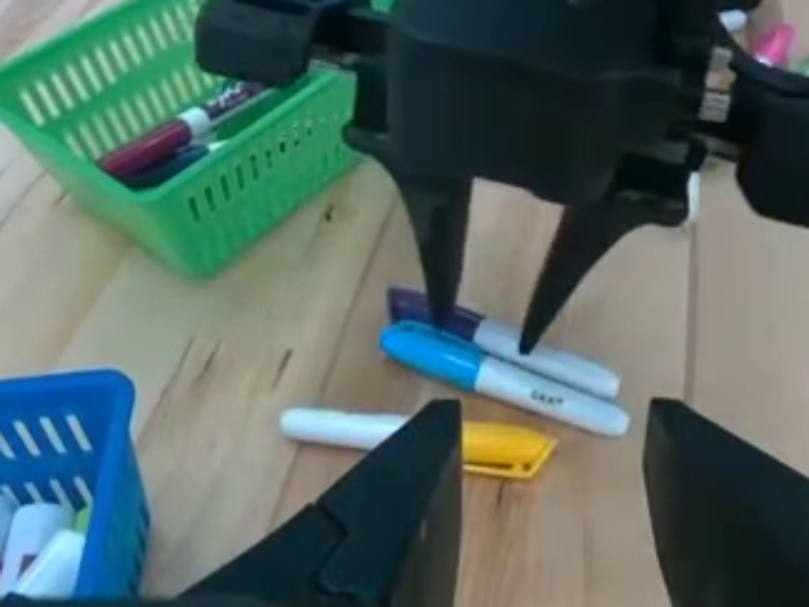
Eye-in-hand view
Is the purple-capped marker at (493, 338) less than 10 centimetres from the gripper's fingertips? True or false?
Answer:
False
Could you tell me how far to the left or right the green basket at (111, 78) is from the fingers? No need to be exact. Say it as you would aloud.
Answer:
Seventeen centimetres left
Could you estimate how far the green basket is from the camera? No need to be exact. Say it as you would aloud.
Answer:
Thirty-four centimetres
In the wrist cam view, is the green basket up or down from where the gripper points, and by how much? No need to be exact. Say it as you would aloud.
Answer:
Three centimetres up
